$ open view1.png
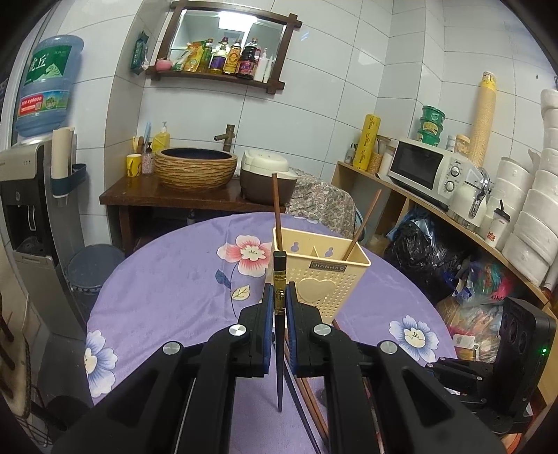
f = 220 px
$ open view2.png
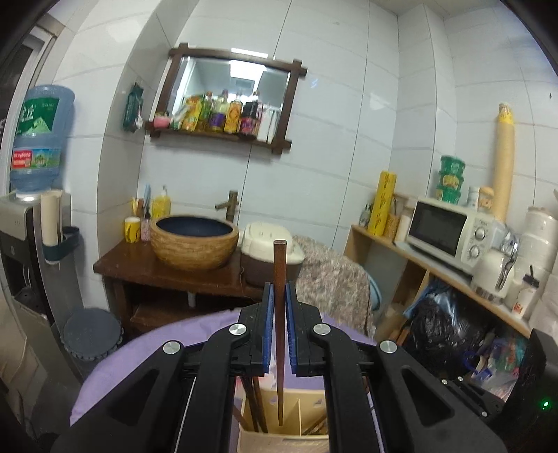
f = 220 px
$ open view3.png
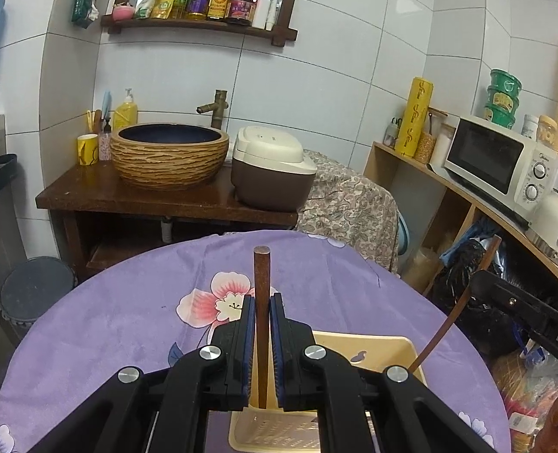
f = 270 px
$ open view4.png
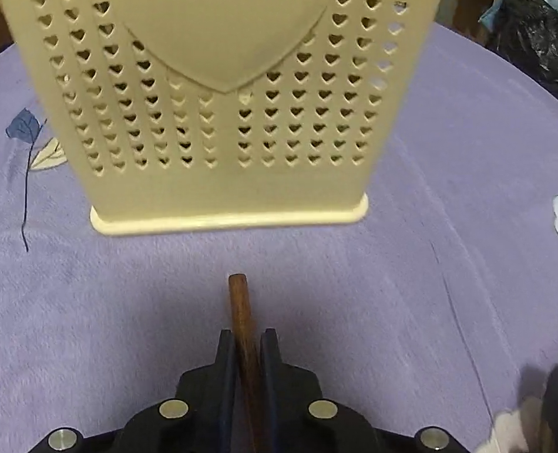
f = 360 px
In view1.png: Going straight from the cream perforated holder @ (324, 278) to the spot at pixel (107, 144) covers 925 mm.
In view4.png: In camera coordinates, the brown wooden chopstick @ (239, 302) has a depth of 133 mm.
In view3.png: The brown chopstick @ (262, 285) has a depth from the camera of 109 mm.
